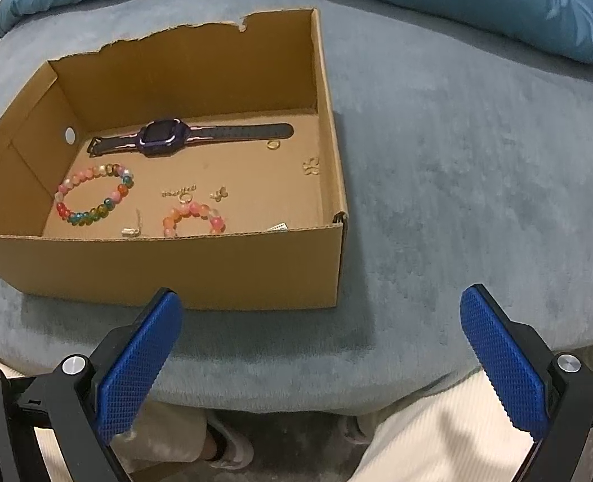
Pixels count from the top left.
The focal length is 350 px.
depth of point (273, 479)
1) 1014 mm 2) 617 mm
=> 2
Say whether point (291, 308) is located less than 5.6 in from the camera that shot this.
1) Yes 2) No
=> 2
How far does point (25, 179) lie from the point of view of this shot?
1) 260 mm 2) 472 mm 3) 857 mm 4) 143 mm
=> 1
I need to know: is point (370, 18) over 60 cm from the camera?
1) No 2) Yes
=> 1
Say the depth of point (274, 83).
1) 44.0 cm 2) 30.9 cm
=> 2
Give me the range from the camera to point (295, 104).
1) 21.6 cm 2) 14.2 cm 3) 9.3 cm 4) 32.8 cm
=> 4
